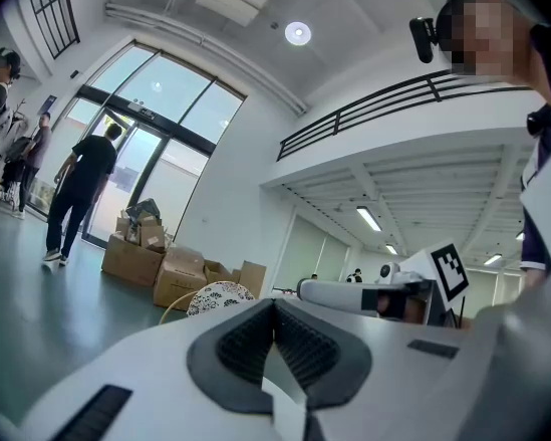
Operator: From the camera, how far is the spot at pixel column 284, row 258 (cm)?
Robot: It's roughly 373 centimeters from the lens.
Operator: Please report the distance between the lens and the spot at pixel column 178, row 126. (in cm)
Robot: Looks like 242 centimeters.
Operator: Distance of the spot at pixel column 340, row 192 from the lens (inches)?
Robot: Somewhere near 115 inches.
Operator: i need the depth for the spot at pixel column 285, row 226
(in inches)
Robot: It's 144 inches away.
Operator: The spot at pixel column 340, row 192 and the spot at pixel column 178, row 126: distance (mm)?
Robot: Looks like 3512 millimeters.
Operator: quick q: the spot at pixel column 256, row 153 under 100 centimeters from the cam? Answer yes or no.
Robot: No.
